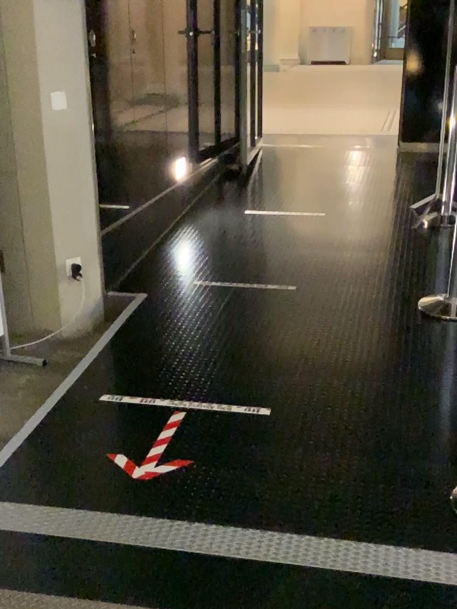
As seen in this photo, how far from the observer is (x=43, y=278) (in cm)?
444

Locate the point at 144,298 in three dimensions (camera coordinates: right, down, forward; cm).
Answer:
(-47, -3, 479)

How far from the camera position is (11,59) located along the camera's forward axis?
4.18m

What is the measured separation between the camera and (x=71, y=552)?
2.61m

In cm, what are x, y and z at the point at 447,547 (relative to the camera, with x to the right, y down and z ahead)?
(67, 74, 257)

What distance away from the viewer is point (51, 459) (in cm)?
314

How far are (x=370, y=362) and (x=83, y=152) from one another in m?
1.79

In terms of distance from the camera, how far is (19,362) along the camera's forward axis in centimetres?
419

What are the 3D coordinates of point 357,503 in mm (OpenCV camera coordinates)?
(432, 663, 2808)

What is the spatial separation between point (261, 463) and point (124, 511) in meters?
0.55

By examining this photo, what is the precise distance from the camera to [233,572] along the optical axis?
2.50 meters

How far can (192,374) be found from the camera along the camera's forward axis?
12.6 feet

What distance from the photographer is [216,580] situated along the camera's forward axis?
2.47 m

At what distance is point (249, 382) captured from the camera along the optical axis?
3.76m
